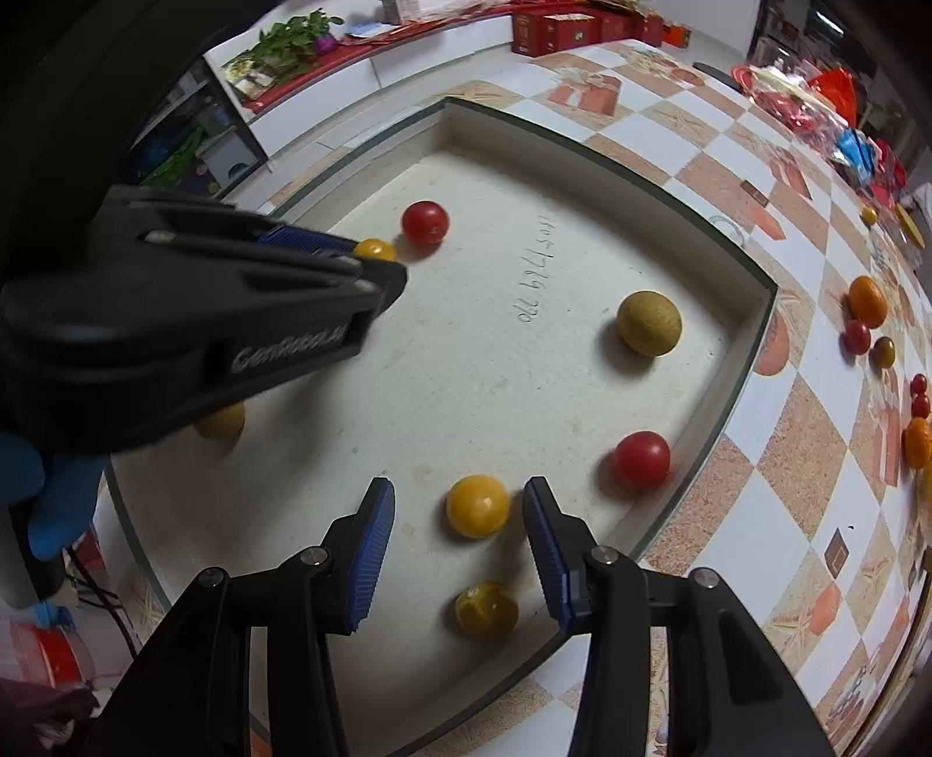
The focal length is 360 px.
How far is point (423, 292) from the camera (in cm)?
15.5
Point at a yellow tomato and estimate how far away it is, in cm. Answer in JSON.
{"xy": [477, 500], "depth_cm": 11.2}
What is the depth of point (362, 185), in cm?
17.2
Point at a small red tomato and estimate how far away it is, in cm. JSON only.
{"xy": [642, 456], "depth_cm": 11.1}
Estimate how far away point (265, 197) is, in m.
1.022
